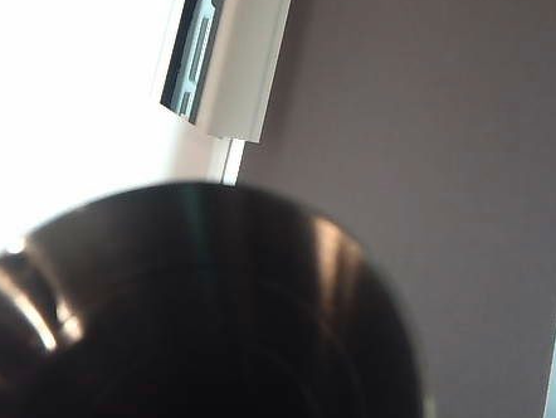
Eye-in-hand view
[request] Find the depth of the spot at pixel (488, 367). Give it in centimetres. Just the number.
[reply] 47.3
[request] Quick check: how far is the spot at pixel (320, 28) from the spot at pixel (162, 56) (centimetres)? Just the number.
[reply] 17.9
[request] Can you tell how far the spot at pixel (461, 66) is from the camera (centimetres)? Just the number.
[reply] 52.2
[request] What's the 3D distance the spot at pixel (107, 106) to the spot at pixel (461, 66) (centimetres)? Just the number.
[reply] 31.4
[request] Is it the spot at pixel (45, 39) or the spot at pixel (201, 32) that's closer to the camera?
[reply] spot at pixel (45, 39)
